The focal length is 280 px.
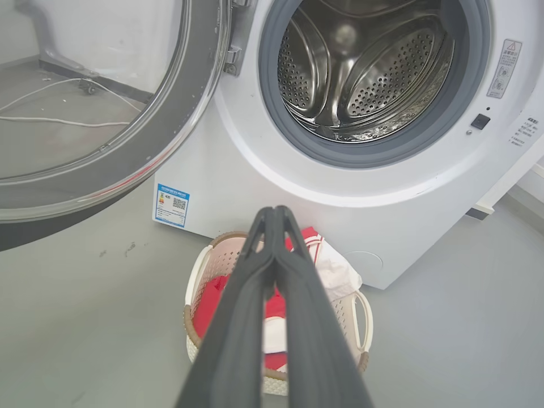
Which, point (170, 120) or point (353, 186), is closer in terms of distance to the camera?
point (170, 120)

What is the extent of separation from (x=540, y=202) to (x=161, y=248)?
1.922 meters

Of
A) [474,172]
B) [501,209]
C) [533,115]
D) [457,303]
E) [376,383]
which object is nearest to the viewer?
[533,115]

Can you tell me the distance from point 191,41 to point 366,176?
0.376 meters

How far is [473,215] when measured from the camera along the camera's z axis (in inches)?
48.34

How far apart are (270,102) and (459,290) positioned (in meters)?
0.833

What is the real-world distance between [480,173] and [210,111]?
486 mm

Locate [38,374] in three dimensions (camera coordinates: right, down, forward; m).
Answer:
(-0.359, 0.263, 0.429)

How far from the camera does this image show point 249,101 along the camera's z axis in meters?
0.469

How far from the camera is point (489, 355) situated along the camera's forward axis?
0.686 meters

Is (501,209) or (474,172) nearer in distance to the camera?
(474,172)

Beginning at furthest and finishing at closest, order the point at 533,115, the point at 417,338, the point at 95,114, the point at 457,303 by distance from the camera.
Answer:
the point at 457,303, the point at 417,338, the point at 533,115, the point at 95,114

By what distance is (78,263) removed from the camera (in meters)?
0.577

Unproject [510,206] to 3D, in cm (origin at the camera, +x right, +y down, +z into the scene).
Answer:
(131.9, 1.6, 143.4)

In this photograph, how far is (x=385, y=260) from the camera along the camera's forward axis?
644 mm

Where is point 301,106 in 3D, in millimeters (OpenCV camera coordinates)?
(86, -293, 822)

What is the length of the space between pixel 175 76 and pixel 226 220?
0.361 m

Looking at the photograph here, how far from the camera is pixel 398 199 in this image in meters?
0.530

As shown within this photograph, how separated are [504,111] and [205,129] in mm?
498

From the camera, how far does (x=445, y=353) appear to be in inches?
25.75

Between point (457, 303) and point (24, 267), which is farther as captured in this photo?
point (457, 303)

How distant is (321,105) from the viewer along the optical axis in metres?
0.825

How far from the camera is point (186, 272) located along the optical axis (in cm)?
62.2
